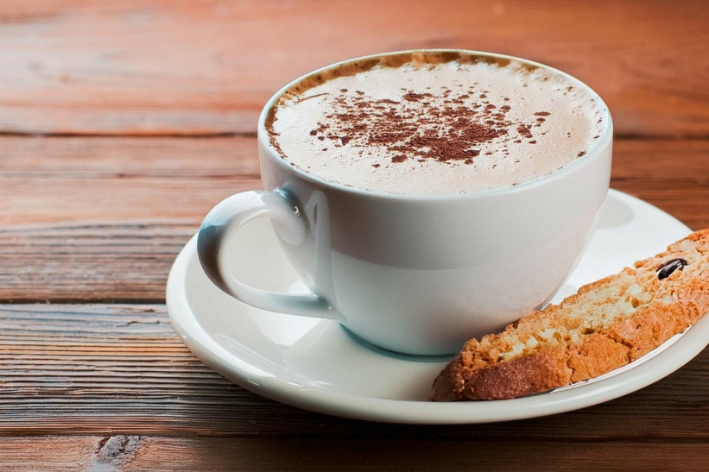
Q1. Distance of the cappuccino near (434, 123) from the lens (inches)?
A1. About 15.7 inches.

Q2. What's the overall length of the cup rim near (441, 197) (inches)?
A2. About 3.7 inches.

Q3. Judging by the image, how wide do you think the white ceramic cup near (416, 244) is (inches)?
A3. About 4.1 inches.

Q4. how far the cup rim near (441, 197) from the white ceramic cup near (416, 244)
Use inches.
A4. About 0.6 inches.

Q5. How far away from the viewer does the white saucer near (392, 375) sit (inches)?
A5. About 15.0 inches.

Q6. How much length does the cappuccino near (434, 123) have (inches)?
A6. About 3.9 inches.

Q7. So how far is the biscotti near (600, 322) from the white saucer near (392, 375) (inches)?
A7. About 2.3 inches.

